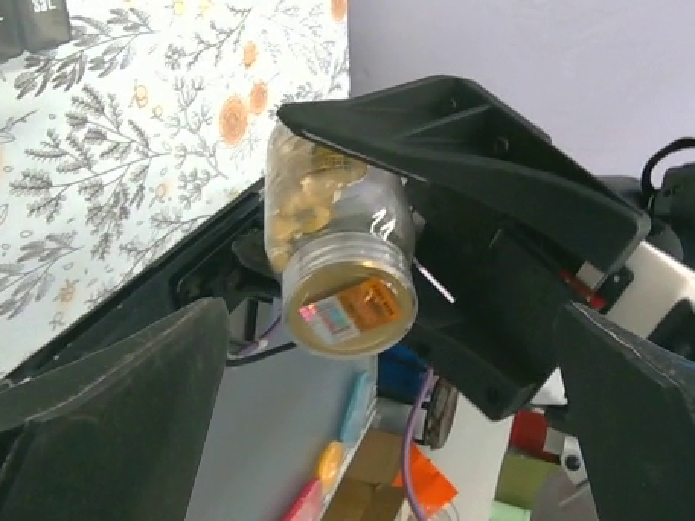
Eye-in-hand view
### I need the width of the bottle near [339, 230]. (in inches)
2

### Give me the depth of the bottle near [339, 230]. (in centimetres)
18

